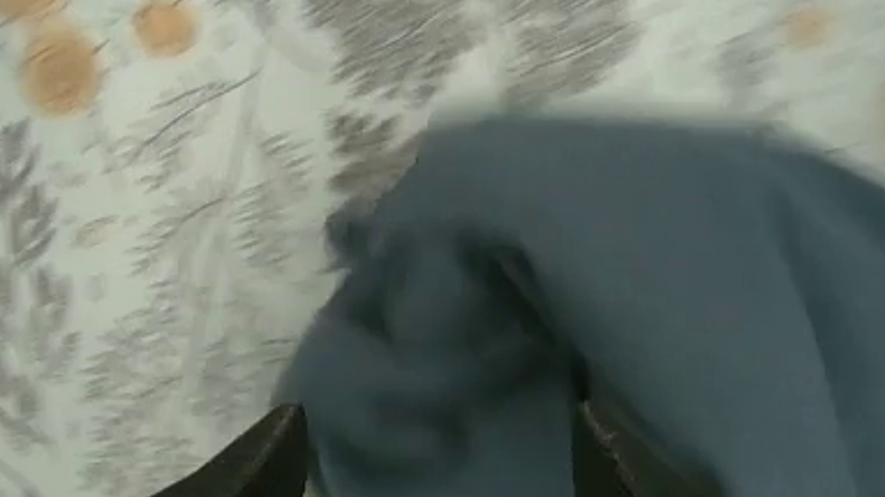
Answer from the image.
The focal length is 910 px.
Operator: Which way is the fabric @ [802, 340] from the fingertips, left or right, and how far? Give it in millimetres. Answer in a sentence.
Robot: Relative to the jaws, the side-to-side position of the fabric @ [802, 340] is 99 millimetres to the right.
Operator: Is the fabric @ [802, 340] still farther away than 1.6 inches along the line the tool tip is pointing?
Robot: yes
